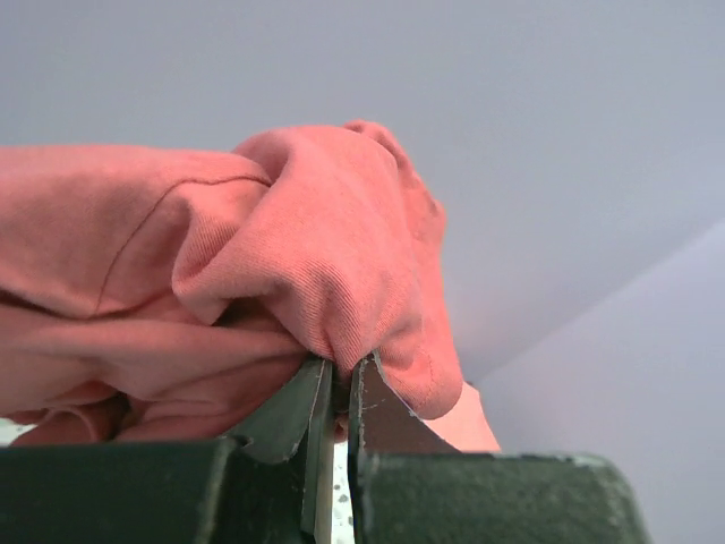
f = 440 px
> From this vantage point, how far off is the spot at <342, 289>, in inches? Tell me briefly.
The spot at <342, 289> is at a depth of 4.3in.
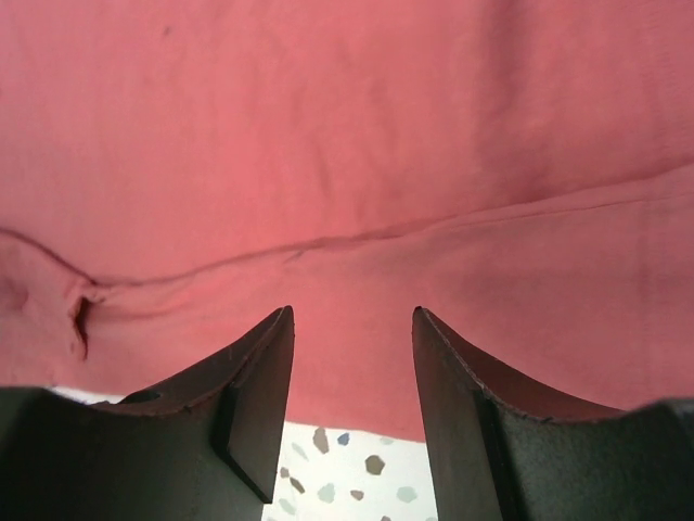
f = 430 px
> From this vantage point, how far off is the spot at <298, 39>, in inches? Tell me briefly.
The spot at <298, 39> is at a depth of 8.5in.
